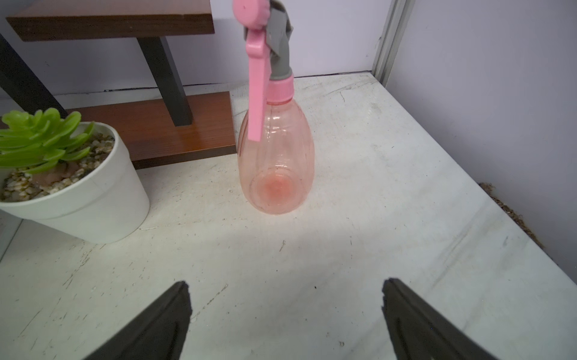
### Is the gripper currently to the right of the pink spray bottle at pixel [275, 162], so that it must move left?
yes

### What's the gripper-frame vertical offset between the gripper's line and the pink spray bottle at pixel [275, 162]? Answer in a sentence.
To bring the jaws onto the pink spray bottle at pixel [275, 162] vertically in the wrist view, the gripper should travel 15 millimetres up.

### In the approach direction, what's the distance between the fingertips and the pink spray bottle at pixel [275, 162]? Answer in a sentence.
The pink spray bottle at pixel [275, 162] lies ahead of the gripper tips, along the gripper axis, by 110 millimetres.

